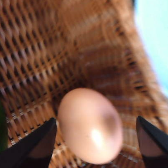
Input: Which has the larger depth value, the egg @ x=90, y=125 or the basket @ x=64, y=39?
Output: The basket.
